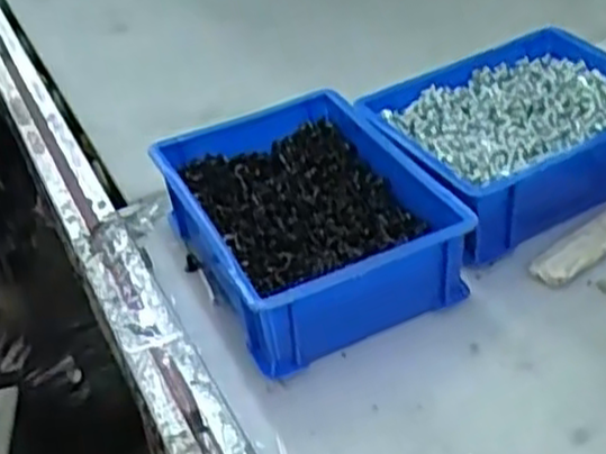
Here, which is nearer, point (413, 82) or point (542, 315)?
point (542, 315)

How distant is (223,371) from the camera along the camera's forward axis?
1.669ft

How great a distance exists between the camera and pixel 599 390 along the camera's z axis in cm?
46.8

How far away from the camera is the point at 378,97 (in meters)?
0.616

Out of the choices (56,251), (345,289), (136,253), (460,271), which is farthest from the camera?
(56,251)

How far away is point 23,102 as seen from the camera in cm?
72.4

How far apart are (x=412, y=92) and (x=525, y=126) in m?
0.086

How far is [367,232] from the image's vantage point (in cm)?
53.9

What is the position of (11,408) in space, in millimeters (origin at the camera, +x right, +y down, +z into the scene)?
(-421, 263, 1227)

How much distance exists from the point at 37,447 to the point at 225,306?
3.058 ft

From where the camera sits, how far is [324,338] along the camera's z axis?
1.625ft

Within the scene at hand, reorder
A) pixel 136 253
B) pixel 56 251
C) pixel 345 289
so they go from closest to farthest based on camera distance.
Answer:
pixel 345 289
pixel 136 253
pixel 56 251

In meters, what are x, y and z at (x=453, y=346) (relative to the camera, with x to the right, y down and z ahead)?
(0.090, 0.072, 0.504)

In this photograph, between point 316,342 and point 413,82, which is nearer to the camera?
point 316,342

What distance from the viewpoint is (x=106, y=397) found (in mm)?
1381

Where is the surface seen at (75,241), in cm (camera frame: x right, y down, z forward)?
(-16.3, 1.0, 60.6)

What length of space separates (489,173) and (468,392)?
15.3 centimetres

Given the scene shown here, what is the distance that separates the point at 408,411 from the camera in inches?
18.61

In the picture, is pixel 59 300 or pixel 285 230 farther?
pixel 59 300

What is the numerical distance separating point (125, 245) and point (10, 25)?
1.096 feet

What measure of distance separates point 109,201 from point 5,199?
63.5cm

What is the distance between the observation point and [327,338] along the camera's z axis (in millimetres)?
496

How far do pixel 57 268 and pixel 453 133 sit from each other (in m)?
0.891
